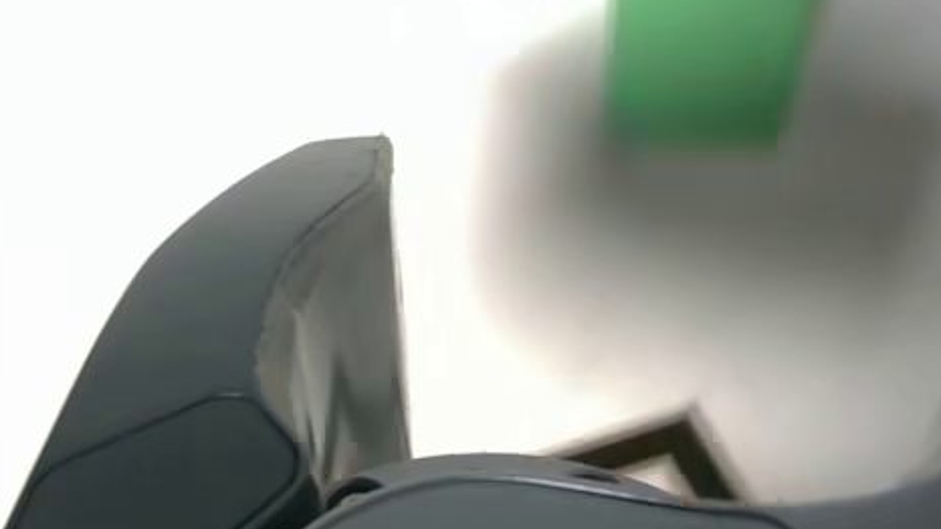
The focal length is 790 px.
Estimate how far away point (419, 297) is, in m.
0.266
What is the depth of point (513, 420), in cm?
27.9
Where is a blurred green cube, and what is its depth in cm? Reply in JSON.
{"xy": [715, 43], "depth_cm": 20.4}
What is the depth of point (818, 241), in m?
0.221
